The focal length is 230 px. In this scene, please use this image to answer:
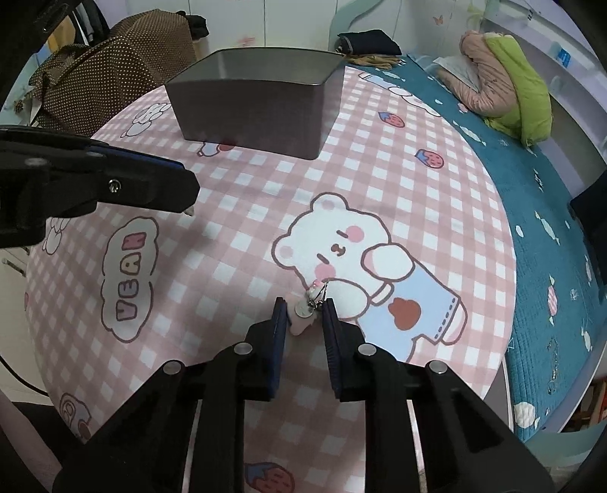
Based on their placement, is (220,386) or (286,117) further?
(286,117)

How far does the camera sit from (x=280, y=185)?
6.63 inches

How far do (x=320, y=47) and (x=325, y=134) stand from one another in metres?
1.356

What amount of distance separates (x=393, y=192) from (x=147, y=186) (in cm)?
16.1

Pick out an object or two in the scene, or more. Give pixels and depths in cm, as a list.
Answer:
- pink charm (302, 317): 12.6 cm

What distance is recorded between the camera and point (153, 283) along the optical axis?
5.19 inches

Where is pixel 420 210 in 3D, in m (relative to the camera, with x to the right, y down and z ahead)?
(0.090, -0.028, 0.161)

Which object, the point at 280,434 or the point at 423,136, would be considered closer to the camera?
the point at 280,434

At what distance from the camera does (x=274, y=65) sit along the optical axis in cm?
14.2

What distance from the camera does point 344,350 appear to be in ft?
0.264

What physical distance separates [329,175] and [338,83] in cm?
8.5

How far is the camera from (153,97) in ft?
0.858

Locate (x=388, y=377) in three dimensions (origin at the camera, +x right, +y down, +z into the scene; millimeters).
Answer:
(27, 41, 62)

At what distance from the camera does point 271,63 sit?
0.143 m

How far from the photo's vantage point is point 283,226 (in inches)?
6.00

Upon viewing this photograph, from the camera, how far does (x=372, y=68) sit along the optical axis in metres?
0.896

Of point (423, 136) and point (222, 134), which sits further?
point (423, 136)

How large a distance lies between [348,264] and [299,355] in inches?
2.42
